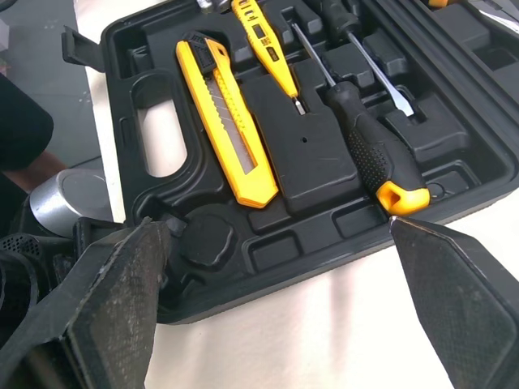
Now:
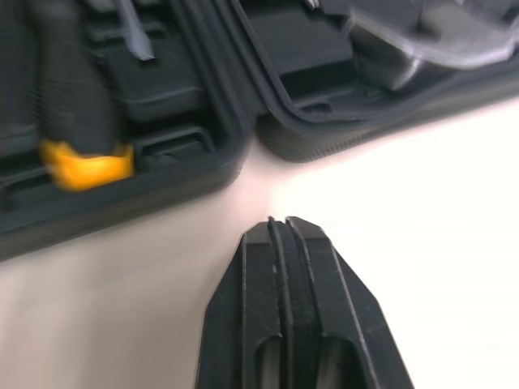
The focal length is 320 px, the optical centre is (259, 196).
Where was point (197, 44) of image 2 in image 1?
[451, 98]
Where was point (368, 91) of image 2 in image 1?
out of view
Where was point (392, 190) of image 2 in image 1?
out of view
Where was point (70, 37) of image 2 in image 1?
[352, 108]
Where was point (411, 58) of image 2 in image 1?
out of view
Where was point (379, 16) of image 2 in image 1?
out of view
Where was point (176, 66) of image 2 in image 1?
[439, 117]
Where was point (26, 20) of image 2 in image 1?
[321, 101]
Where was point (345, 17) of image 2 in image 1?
out of view
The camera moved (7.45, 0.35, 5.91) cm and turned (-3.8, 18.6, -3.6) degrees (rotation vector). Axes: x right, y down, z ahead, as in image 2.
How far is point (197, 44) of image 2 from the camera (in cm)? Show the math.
In image 1: (451, 98)
Lens distortion: small
With the camera's turn undone = (451, 98) rotated by (3.8, -18.6, 3.6) degrees = (337, 96)
Shift in x = 337 - 197 = 140 px
Pixels from centre = 337 - 259 = 78 px
Depth = (focal length * move right - pixels from centre * move ahead) / shift = (320 * 7.45 - 78 * 5.91) / 140 = (2384 - 460.98) / 140 = 1923.02 / 140 = 13.7 cm
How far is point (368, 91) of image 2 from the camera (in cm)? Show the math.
In image 1: out of view, so can't triangulate
Estimated depth ≈ 14.4 cm
